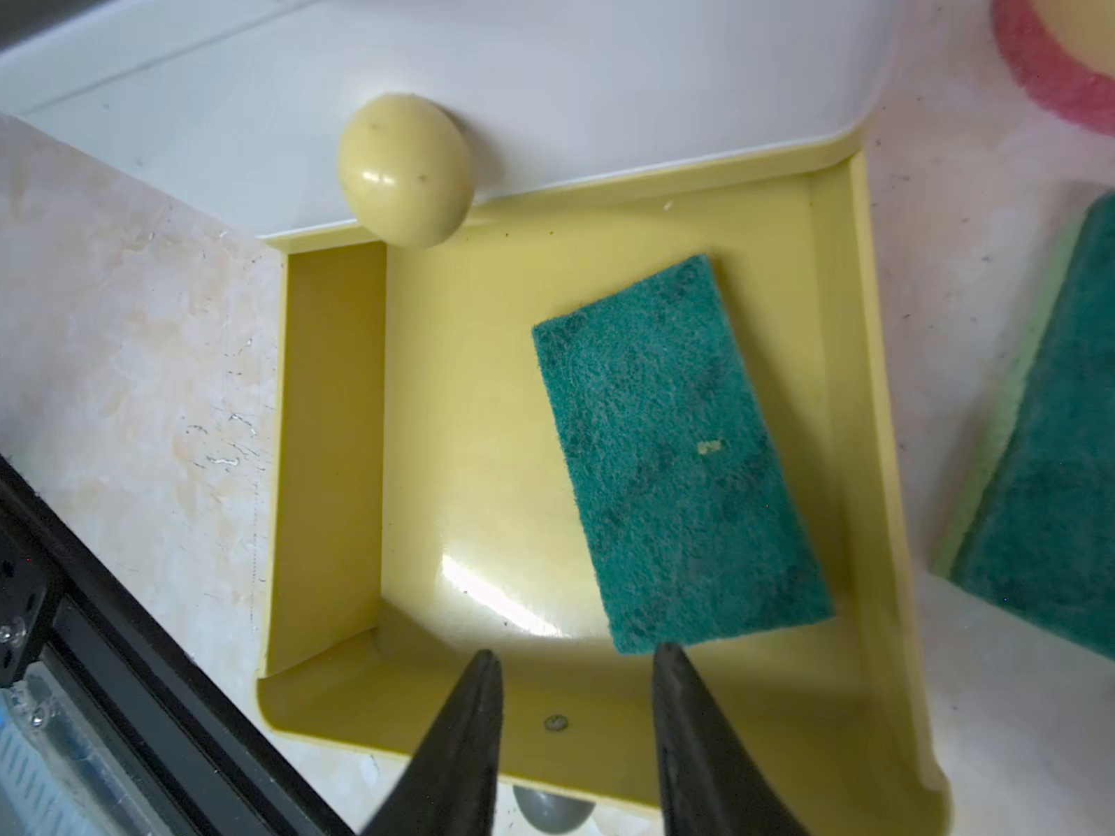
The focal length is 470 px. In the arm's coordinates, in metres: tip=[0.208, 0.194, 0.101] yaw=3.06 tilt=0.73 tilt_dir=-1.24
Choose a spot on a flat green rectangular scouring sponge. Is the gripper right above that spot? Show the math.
Flat green rectangular scouring sponge: at (674, 458)
Where the gripper would land: (645, 611)
Gap right in the picture ≈ 0.011 m
Gap up in the picture ≈ 0.046 m
Picture right, in the arm's axes = (cos(yaw), sin(yaw)) = (cos(3.06), sin(3.06)) = (-0.997, 0.082)
Picture up, in the arm's axes = (-sin(yaw), cos(yaw)) = (-0.082, -0.997)
Move = gap right · picture right + gap up · picture up = 0.011 · (-0.997, 0.082) + 0.046 · (-0.082, -0.997) = (-0.015, -0.045) m
Goal = tip + move = (0.208, 0.194) + (-0.015, -0.045) = (0.193, 0.149) m
Distance to move = √((-0.015)² + (-0.045)²) = 0.047 m
Lined up (within 0.02 m)? 0.047 ≥ 0.02, so no
